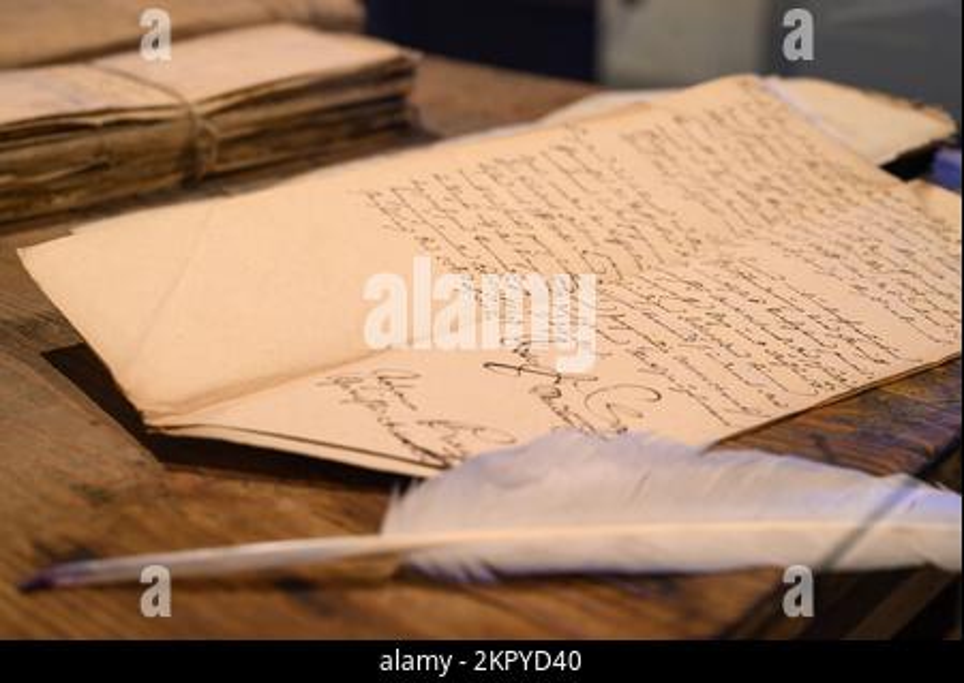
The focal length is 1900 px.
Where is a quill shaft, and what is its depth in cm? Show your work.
Location: (401, 547)
Edges: (22, 585), (954, 527)
Size in pixels = √((954 − 22)² + (585 − 527)²) = 934 px
Real size ≈ 24.0 cm
Depth = focal length × real size / size in pixels = 1900 × 24.0 / 934 = 48.8 cm
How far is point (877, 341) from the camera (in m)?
0.602
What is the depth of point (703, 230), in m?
0.669
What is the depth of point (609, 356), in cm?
57.9
